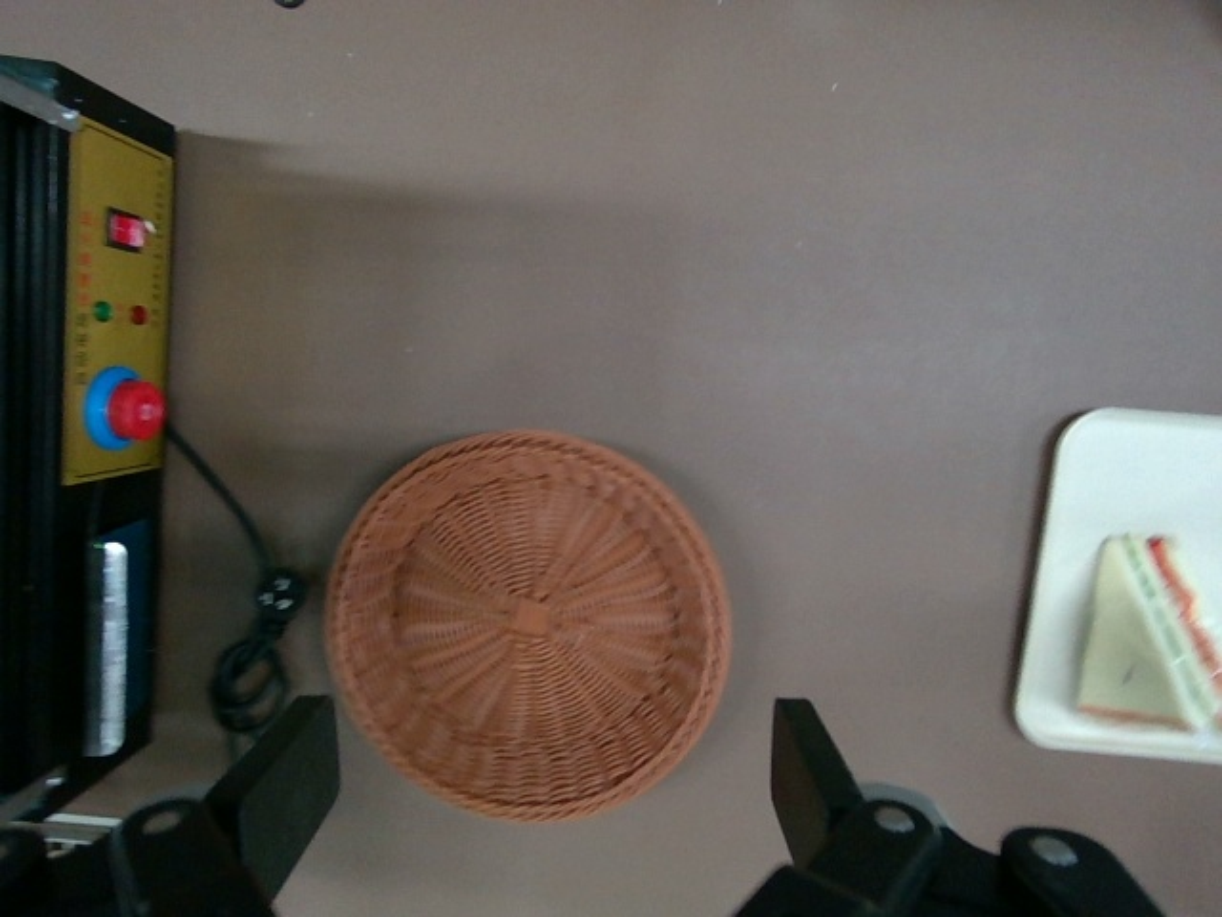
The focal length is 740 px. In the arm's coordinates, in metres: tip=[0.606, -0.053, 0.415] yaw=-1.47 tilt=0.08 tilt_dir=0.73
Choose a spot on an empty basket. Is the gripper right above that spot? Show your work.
Empty basket: at (529, 623)
Spot straight below the gripper: (622, 491)
Error right in the picture ≈ -0.074 m
Error up in the picture ≈ -0.107 m
Picture right, in the arm's axes = (cos(yaw), sin(yaw)) = (cos(-1.47), sin(-1.47)) = (0.101, -0.995)
Picture up, in the arm's axes = (-sin(yaw), cos(yaw)) = (0.995, 0.101)
Move = error right × picture right + error up × picture up = -0.074 × (0.101, -0.995) + (-0.107) × (0.995, 0.101) = (-0.114, 0.063) m
New position = tip + move = (0.606, -0.053) + (-0.114, 0.063) = (0.492, 0.010) m
Distance to move = √((-0.114)² + 0.063²) = 0.130 m
Lined up (within 0.02 m)? 0.130 ≥ 0.02, so no
